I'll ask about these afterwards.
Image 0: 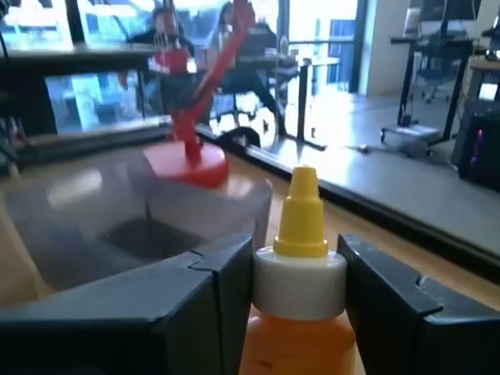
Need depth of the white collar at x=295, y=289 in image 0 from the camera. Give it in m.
0.08 m
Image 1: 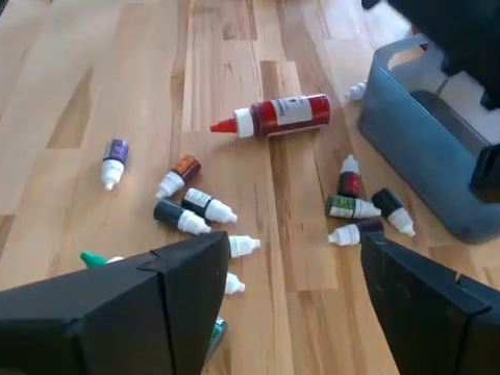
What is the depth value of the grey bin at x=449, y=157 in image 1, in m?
0.26 m
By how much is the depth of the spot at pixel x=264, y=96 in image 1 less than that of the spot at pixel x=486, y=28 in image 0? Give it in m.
2.19 m
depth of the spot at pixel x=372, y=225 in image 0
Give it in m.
0.38 m
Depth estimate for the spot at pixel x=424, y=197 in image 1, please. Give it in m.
0.31 m
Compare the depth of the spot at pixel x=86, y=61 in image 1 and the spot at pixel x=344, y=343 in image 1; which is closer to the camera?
The spot at pixel x=344, y=343 in image 1
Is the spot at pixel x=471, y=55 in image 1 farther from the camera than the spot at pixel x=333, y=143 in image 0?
No
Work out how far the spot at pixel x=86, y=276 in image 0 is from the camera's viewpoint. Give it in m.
0.25 m
